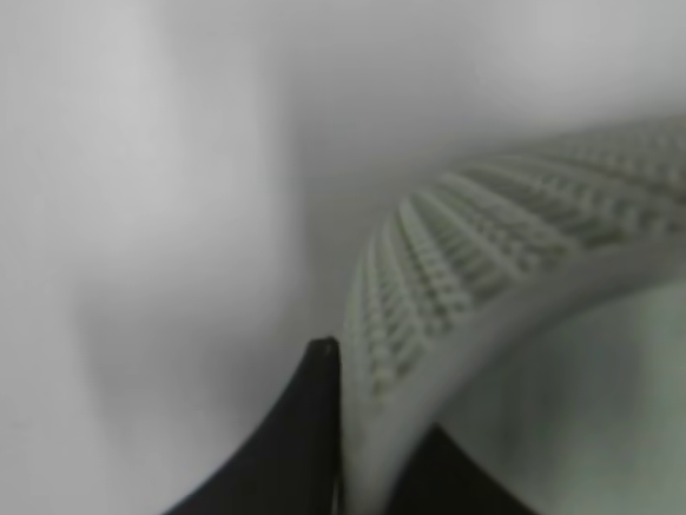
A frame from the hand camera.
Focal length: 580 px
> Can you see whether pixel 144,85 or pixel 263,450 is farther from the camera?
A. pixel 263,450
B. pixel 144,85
B. pixel 144,85
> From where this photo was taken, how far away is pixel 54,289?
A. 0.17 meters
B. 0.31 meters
A. 0.17 meters
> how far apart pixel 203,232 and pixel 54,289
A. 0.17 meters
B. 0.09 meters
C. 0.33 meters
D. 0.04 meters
D. 0.04 meters
